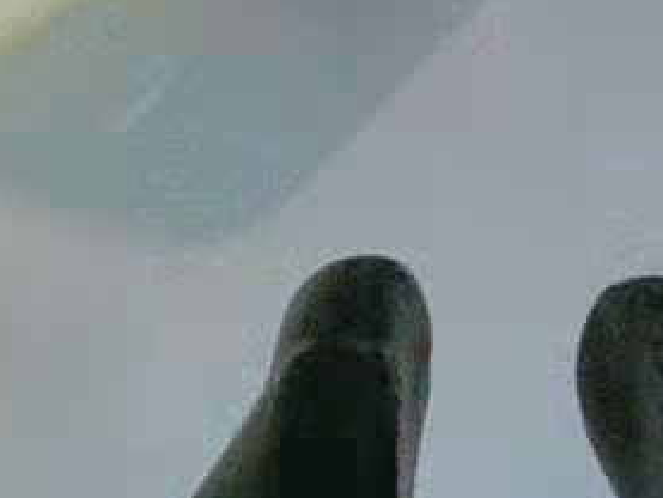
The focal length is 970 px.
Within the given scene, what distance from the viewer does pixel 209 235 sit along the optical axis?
0.421 m

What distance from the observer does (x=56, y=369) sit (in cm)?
37.6

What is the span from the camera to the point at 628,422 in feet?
0.276

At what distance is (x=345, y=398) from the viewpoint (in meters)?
0.073

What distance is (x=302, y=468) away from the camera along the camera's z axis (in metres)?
0.066

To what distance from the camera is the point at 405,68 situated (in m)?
0.498
